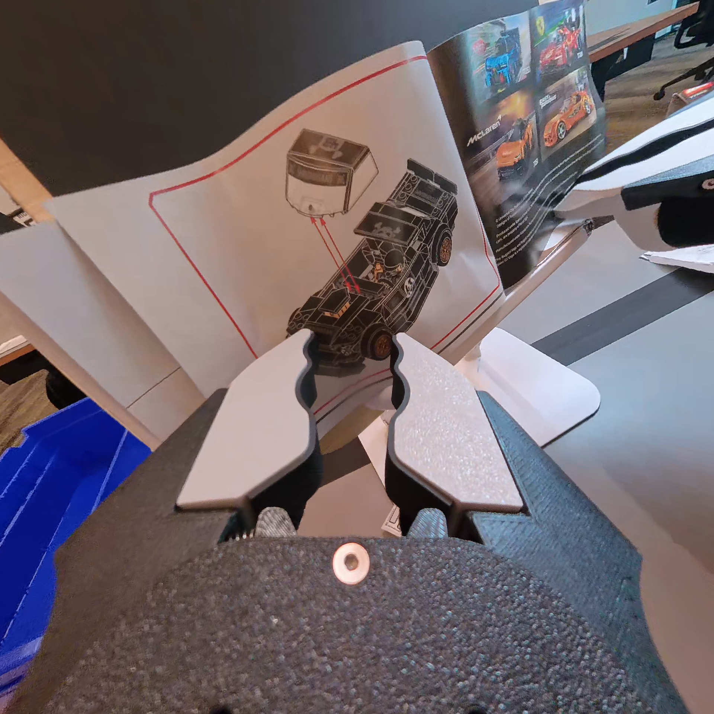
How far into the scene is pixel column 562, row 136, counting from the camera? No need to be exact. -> about 20cm
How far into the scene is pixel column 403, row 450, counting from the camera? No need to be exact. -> about 7cm
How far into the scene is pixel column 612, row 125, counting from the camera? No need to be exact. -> about 254cm
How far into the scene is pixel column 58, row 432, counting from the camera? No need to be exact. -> about 45cm
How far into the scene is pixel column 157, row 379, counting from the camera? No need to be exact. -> about 11cm
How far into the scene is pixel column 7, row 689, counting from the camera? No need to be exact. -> about 27cm
